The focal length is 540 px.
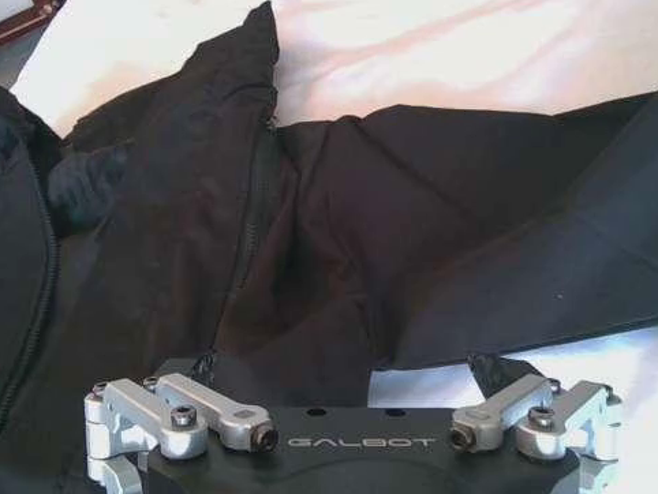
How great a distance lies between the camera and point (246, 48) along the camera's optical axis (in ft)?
1.66

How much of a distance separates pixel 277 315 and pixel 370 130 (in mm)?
170

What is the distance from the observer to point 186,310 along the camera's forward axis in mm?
356

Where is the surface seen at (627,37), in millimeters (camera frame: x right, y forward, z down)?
(222, 397, -156)

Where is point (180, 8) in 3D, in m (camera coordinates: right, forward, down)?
(-0.208, 0.738, -0.335)

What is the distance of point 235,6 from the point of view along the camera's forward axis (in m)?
0.68

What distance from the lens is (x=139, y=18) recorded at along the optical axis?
783 mm

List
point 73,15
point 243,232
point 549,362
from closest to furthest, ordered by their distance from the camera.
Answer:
point 549,362
point 243,232
point 73,15

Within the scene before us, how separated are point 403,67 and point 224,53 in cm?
16.8

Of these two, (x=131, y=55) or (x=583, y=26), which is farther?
(x=131, y=55)

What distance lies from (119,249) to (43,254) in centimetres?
7.8

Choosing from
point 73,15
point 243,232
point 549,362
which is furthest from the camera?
point 73,15

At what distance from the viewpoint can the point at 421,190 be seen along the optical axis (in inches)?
14.12

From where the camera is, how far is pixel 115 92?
0.65 m

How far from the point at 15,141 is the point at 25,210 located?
0.08m

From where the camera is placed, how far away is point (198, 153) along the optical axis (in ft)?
1.44

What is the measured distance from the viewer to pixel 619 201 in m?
0.27

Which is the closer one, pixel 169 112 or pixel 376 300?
pixel 376 300

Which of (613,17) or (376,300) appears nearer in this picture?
(376,300)

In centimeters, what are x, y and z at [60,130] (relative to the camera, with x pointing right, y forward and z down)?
(-32.6, 63.9, -14.2)

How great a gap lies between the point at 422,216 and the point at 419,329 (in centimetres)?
9.1

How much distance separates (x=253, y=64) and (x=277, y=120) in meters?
0.06

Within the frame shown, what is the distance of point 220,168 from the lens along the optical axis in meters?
0.42
